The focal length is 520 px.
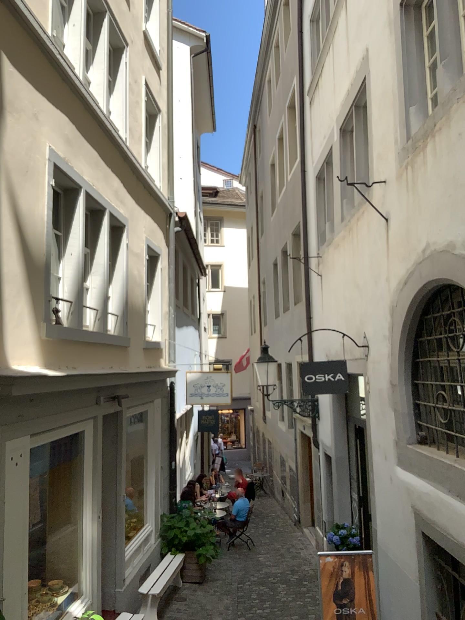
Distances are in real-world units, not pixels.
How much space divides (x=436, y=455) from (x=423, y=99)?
3.02m

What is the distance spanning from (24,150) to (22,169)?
195mm

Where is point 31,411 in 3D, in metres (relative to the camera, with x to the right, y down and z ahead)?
(-1.68, 0.86, 4.34)

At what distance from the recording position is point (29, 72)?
4816 millimetres

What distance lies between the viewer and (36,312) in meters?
4.47

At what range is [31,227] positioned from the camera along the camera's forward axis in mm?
4434

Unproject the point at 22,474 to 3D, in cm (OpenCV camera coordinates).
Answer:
(-165, 130, 407)

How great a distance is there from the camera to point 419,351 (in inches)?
189

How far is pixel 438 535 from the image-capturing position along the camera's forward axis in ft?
14.7

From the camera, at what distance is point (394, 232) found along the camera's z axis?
495 centimetres

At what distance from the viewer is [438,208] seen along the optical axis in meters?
4.11

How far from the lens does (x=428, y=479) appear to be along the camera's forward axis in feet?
14.9

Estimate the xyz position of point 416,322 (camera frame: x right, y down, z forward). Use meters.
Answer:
(1.68, 0.13, 4.78)

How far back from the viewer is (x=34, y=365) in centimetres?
438
